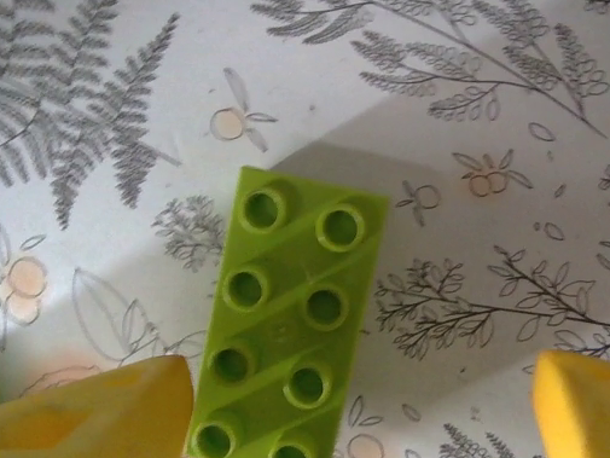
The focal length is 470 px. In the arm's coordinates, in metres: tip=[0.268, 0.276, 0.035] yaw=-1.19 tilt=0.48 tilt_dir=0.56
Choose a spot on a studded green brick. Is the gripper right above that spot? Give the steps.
Studded green brick: pixel (288, 343)
Spot straight below the gripper: (370, 346)
Offset right in the picture ≈ -0.016 m
Offset up in the picture ≈ 0.006 m
Picture right, in the arm's axes = (cos(yaw), sin(yaw)) = (cos(-1.19), sin(-1.19)) = (0.372, -0.928)
Picture up, in the arm's axes = (-sin(yaw), cos(yaw)) = (0.928, 0.372)
Move = offset right × picture right + offset up × picture up = -0.016 × (0.372, -0.928) + 0.006 × (0.928, 0.372) = (0.000, 0.017) m
New position = tip + move = (0.268, 0.276) + (0.000, 0.017) = (0.268, 0.293) m
Distance to move = √(0.000² + 0.017²) = 0.017 m
Lined up (within 0.02 m)? 0.017 < 0.02, so yes
